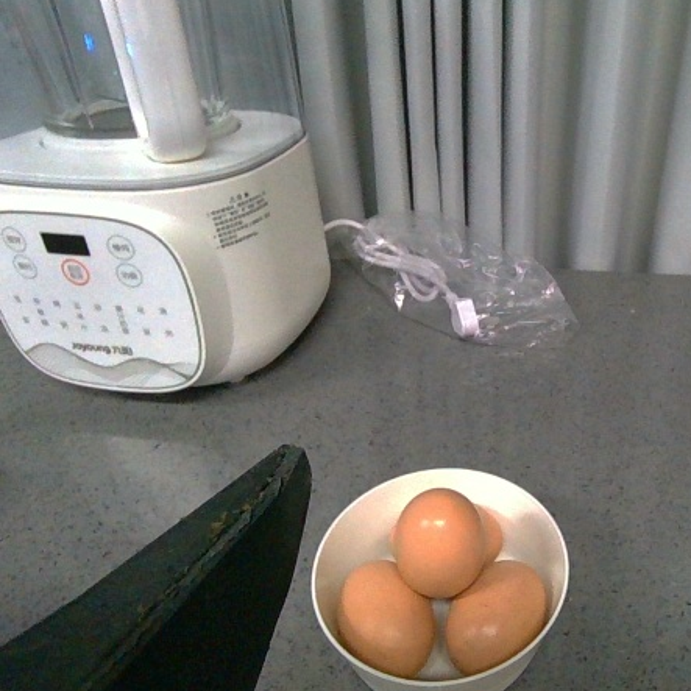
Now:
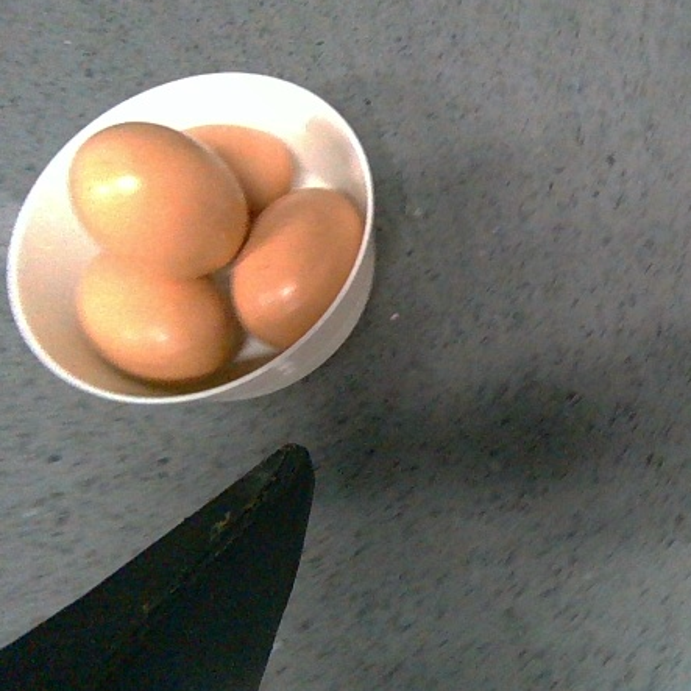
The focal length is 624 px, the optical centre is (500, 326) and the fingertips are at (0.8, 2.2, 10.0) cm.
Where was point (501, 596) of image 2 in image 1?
out of view
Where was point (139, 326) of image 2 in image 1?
[380, 618]
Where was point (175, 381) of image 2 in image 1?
[382, 670]
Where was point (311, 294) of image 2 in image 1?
[506, 638]
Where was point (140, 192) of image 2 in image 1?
[444, 530]
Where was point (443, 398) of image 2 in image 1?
out of view
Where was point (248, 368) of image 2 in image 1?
[434, 679]
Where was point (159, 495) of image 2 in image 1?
out of view
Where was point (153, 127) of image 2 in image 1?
[459, 495]
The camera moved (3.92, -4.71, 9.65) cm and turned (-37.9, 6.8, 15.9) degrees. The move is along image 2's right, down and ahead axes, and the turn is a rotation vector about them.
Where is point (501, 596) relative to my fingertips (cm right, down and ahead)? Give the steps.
In image 1: out of view, so can't triangulate
Estimated depth ≈ 20.0 cm
Right of the camera = (x - centre x) × depth / focal length = (501 - 500) × 20.0 / 624 = 0.0 cm
Down from the camera = (y - centre y) × depth / focal length = (596 - 326) × 20.0 / 624 = 8.7 cm
Offset = (right, down, depth) - fingertips = (0.0, 8.7, 20.0) - (0.8, 2.2, 10.0) = (-0.8, 6.5, 10.0) cm
Is that point where the fingertips would close? no
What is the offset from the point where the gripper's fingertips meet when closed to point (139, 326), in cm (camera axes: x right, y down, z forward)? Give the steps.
In image 1: (380, 618)
Lens distortion: small
Corrected for the turn = (380, 618) rotated by (37.9, -6.8, -15.9) degrees = (337, 221)
Shift in x = 337 - 139 = 198 px
Pixels from centre = 337 - 500 = -163 px
Depth = (focal length × move right - pixels from centre × move ahead) / shift = (624 × 3.92 - (-163) × 9.65) / 198 = (2446.08 - (-1572.95)) / 198 = 4019.03 / 198 = 20.3 cm
Right of the camera ≈ -11.9 cm
Down from the camera ≈ 0.0 cm
Offset = (right, down, depth) - fingertips = (-11.9, 0.0, 20.3) - (0.8, 2.2, 10.0) = (-12.7, -2.2, 10.3) cm
Is that point where the fingertips would close? no
